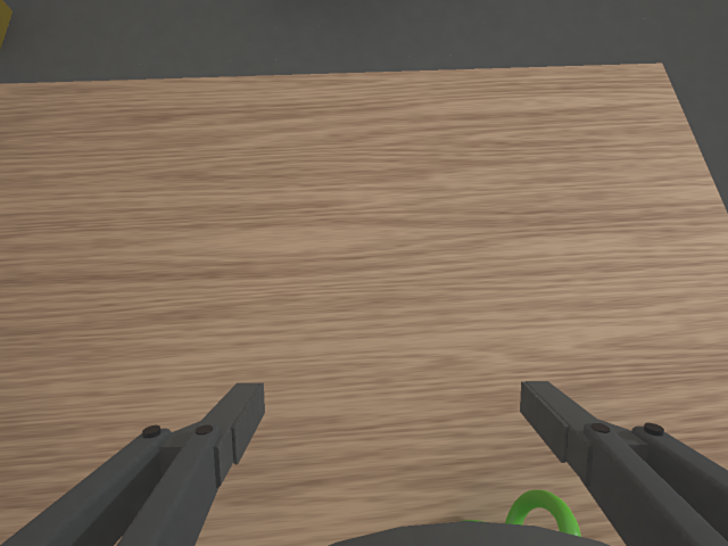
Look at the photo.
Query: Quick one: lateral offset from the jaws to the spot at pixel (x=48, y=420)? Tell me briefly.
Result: My estimate is 0.253 metres to the left.
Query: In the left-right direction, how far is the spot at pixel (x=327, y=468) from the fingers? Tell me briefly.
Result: 0.039 metres to the left, approximately.
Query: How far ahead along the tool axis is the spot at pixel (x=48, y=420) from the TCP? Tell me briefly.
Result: That'd be 0.130 metres.
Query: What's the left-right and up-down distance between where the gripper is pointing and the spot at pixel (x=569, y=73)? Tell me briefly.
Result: Jog 0.217 metres to the right and 0.231 metres up.
